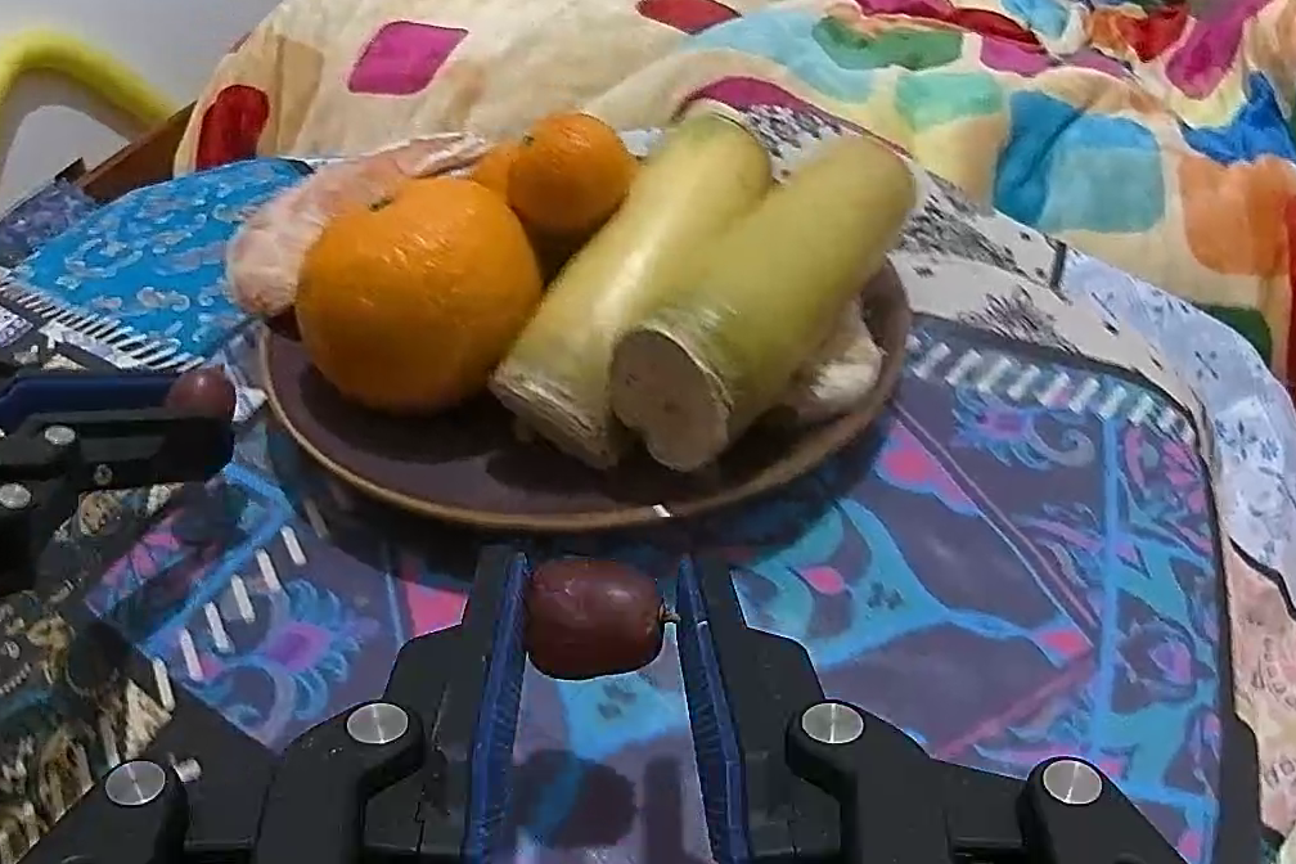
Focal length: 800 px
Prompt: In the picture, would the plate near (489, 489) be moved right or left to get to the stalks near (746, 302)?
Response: Right

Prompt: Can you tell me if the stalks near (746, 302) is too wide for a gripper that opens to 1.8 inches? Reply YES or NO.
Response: NO

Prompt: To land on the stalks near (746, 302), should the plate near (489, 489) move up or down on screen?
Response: Up

